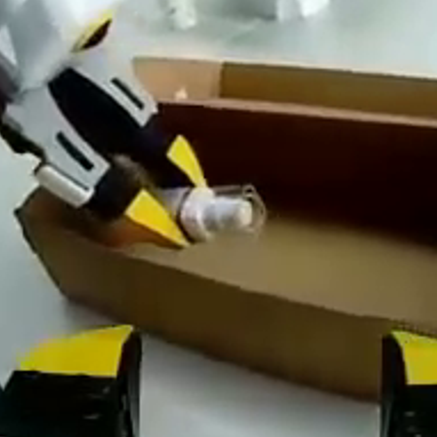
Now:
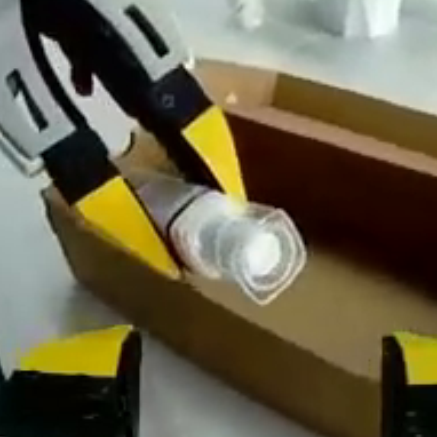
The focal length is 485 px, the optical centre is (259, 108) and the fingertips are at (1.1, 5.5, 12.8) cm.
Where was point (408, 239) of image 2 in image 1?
[378, 189]
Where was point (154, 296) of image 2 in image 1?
[143, 289]
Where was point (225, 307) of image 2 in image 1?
[218, 280]
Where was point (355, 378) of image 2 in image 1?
[352, 319]
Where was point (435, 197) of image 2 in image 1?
[396, 144]
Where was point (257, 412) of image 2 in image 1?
[252, 382]
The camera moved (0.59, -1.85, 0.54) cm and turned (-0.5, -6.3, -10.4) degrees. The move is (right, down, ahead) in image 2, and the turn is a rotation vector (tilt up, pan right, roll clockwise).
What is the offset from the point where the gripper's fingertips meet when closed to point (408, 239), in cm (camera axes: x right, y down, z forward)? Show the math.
Match in image 1: (378, 189)
Lens distortion: too large to triangulate
Estimated depth ≈ 33.0 cm
Right of the camera ≈ 10.8 cm
Down from the camera ≈ 9.4 cm
From the fingertips = (right, down, depth) − fingertips = (10.8, 9.4, 33.0) − (1.1, 5.5, 12.8) = (9.7, 3.9, 20.2) cm
Between the fingers? no
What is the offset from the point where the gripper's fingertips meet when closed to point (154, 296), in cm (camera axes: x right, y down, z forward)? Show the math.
Match in image 1: (143, 289)
Lens distortion: too large to triangulate
Estimated depth ≈ 26.4 cm
Right of the camera ≈ -6.1 cm
Down from the camera ≈ 11.0 cm
From the fingertips = (right, down, depth) − fingertips = (-6.1, 11.0, 26.4) − (1.1, 5.5, 12.8) = (-7.2, 5.5, 13.6) cm
Between the fingers? no
